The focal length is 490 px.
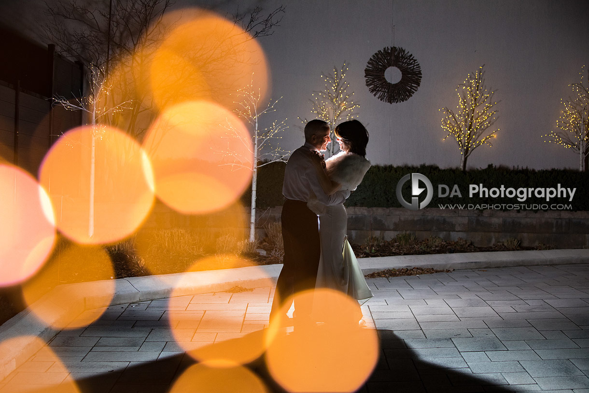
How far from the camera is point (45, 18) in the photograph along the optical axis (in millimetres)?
10125

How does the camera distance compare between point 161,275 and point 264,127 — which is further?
point 264,127

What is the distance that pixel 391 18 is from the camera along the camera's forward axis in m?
11.0

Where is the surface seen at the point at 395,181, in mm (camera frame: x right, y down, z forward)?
(1852, -266, 9070)

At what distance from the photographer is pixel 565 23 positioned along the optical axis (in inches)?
439

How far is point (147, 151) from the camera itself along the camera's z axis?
10336mm

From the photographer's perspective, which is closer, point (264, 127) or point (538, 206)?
point (538, 206)

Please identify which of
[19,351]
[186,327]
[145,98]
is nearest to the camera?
[19,351]

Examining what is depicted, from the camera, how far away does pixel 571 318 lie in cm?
465

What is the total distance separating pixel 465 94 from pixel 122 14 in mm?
7499

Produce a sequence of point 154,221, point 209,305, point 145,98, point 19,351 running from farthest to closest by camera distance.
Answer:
point 145,98 → point 154,221 → point 209,305 → point 19,351

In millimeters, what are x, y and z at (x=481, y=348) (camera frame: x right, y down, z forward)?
(1452, 1183, 3836)

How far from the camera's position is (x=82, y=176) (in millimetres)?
10305

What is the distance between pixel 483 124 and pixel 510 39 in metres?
2.00

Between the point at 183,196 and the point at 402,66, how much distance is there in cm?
565

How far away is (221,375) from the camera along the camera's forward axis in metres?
3.27

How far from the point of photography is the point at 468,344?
155 inches

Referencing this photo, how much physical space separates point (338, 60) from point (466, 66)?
2.88 metres

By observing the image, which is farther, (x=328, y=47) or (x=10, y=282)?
(x=328, y=47)

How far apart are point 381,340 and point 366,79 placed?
26.2ft

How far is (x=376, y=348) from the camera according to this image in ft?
12.6

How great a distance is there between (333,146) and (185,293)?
18.7 feet

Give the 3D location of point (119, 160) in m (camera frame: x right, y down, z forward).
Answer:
(-3.54, -0.73, 9.98)
